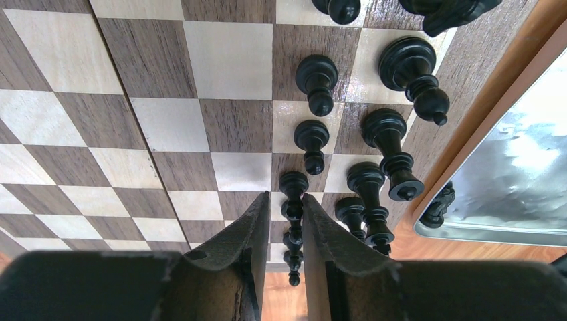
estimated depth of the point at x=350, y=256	0.071 meters.
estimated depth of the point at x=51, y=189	0.160 meters.
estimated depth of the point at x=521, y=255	0.289 meters.
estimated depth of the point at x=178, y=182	0.156 meters.
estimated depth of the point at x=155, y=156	0.140 meters.
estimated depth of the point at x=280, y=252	0.220 meters.
